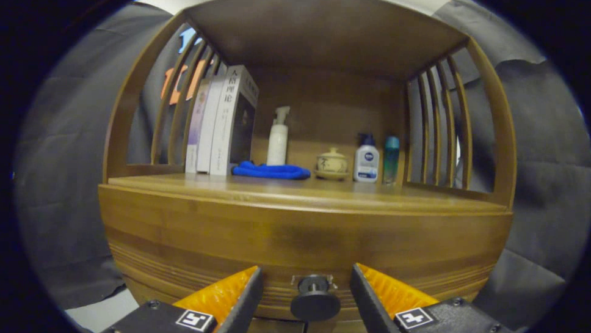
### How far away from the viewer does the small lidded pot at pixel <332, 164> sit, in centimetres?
52.5 centimetres.

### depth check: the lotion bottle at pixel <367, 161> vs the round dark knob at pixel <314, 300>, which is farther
The lotion bottle.

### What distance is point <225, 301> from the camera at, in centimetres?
8.2 centimetres.

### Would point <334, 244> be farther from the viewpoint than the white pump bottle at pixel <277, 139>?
No.

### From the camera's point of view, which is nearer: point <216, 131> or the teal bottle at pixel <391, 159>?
Point <216, 131>.

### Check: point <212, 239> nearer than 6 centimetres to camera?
No.

